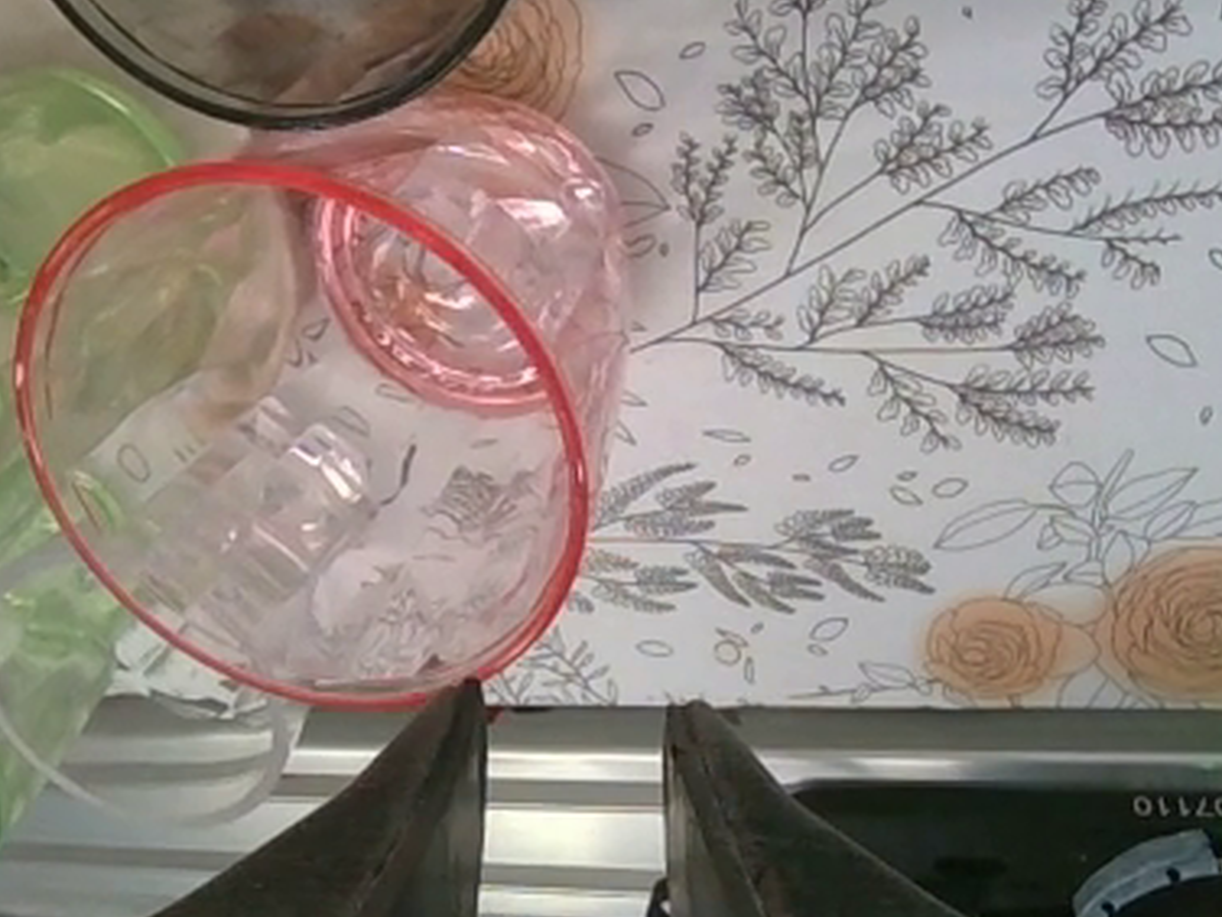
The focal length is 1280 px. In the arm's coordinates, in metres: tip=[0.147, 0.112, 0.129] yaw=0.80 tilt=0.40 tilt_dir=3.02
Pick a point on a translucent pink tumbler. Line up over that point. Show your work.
Translucent pink tumbler: pixel (326, 359)
Going straight down, the gripper lands at: (734, 340)
Offset right in the image: about -0.085 m
Offset up in the image: about -0.011 m
Image right, in the arm's axes = (cos(yaw), sin(yaw)) = (cos(0.80), sin(0.80)) = (0.697, 0.717)
Image up, in the arm's axes = (-sin(yaw), cos(yaw)) = (-0.717, 0.697)
Move = offset right * image right + offset up * image up = -0.085 * (0.697, 0.717) + (-0.011) * (-0.717, 0.697) = (-0.051, -0.069) m
Goal = tip + move = (0.147, 0.112) + (-0.051, -0.069) = (0.096, 0.043) m
Distance to move = sqrt((-0.051)^2 + (-0.069)^2) = 0.086 m
Already lined up (within 0.02 m)? 0.086 >= 0.02, so no
